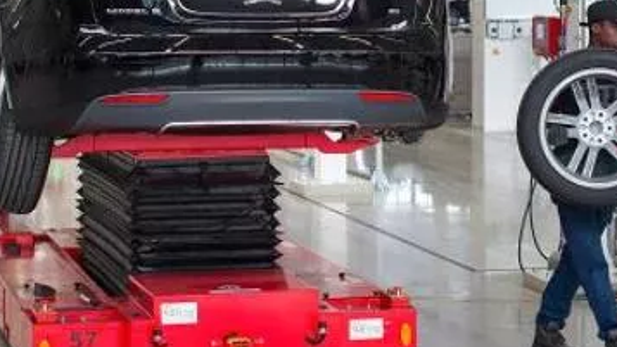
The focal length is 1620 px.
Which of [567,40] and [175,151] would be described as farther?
[567,40]

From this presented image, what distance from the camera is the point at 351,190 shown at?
11.7 m

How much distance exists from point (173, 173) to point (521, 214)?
202 inches

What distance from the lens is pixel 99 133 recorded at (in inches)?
209

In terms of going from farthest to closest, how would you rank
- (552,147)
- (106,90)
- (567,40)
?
(567,40) → (552,147) → (106,90)

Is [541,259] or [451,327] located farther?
[541,259]

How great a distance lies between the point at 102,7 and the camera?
16.5 feet

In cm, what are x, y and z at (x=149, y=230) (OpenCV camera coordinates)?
(-60, 22, 614)

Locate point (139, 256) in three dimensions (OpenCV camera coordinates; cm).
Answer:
(-65, 32, 619)

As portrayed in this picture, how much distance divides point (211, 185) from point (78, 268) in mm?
1089

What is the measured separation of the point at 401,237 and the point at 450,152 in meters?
5.44

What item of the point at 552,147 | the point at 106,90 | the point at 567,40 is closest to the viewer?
the point at 106,90

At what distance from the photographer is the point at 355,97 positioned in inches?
205

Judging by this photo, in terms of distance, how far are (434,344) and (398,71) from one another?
1.78 meters

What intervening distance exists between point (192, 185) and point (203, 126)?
1040mm

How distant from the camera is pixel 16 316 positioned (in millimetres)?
6169

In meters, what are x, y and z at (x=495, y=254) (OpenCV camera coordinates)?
(1.04, 0.45, 9.05)

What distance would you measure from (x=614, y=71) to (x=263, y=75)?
58.2 inches

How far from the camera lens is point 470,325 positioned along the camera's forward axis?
7067mm

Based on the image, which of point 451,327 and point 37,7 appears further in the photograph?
point 451,327

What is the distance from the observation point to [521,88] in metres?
17.3

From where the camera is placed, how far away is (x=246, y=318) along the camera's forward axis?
578 cm

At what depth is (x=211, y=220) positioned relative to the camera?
6.20 m
